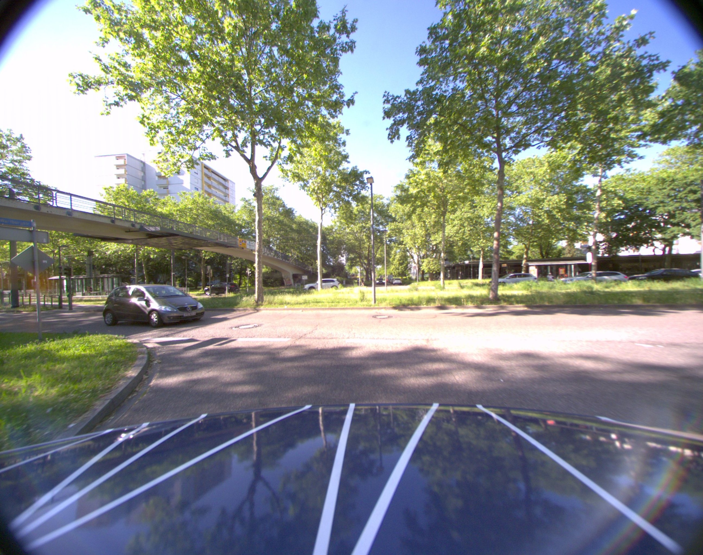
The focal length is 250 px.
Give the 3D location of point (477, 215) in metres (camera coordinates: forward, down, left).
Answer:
(35.51, -9.38, -17.89)

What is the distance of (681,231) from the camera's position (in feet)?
97.6

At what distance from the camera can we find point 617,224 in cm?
3599

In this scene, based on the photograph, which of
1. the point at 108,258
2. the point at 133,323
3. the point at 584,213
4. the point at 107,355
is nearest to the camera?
the point at 107,355

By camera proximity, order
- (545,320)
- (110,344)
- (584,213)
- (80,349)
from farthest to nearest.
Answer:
(584,213)
(545,320)
(110,344)
(80,349)

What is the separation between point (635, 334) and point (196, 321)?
45.7 feet

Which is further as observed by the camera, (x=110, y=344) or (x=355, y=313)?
(x=355, y=313)

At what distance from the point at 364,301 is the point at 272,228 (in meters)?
36.7

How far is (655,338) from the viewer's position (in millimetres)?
5935

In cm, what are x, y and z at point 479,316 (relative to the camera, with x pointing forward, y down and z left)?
(976, 142, -501)

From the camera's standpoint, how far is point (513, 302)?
39.4 feet

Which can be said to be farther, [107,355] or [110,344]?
[110,344]

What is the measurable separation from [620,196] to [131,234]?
61.1m

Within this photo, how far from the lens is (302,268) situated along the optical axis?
53908 millimetres

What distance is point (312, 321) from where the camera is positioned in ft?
31.9

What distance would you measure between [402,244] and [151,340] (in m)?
45.8

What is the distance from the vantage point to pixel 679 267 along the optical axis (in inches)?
1703

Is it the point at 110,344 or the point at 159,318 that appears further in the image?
the point at 159,318

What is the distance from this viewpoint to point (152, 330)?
347 inches

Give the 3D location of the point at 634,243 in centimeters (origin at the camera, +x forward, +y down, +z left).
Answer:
(3387, -507, -3867)

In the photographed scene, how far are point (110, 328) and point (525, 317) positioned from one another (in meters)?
15.9

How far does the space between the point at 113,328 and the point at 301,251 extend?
51.5 meters

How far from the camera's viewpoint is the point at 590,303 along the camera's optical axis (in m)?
10.2
